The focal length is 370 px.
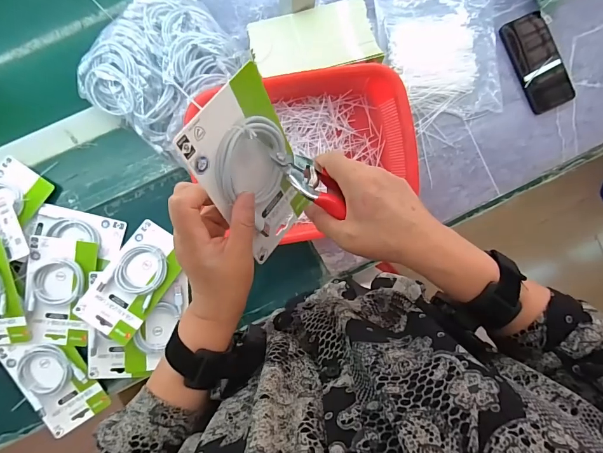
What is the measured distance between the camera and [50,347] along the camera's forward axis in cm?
63.6

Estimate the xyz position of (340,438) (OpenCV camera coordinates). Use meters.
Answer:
(0.023, 0.123, 0.220)

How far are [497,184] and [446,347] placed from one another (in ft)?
1.630

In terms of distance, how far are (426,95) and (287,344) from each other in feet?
1.630

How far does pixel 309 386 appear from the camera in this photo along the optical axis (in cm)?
28.6

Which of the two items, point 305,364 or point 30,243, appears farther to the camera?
point 30,243

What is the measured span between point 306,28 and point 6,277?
0.592m

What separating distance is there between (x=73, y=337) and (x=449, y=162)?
71.3 centimetres

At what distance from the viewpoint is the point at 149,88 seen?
573 mm

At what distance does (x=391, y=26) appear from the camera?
61.9 centimetres

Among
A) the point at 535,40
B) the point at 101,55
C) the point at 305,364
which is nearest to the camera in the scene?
the point at 305,364

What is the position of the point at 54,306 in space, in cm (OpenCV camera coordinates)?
(-40.5, 13.0, 62.9)

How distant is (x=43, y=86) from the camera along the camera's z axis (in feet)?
3.204

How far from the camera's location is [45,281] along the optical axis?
24.17 inches

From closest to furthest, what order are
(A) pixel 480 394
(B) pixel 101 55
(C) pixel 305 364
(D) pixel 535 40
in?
(A) pixel 480 394
(C) pixel 305 364
(B) pixel 101 55
(D) pixel 535 40

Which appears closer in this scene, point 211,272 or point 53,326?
point 211,272

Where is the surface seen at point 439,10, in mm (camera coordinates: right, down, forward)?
(242, -379, 619)

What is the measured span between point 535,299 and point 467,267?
6.4cm

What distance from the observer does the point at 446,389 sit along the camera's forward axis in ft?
0.713

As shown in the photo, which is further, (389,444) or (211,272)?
(211,272)

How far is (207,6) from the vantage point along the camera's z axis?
2.029 feet

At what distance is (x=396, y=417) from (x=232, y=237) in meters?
0.184

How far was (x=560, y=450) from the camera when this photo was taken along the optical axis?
0.588 feet
